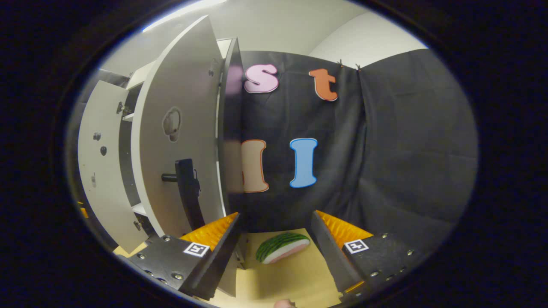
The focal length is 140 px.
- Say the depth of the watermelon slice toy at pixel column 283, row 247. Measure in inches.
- 18.8 inches
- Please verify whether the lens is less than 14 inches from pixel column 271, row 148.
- nope
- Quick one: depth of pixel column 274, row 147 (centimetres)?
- 72.2 centimetres
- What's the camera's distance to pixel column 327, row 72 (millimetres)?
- 715 millimetres
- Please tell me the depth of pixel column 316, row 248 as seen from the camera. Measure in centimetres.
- 54.0 centimetres
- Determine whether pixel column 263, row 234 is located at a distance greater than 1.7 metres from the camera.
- nope
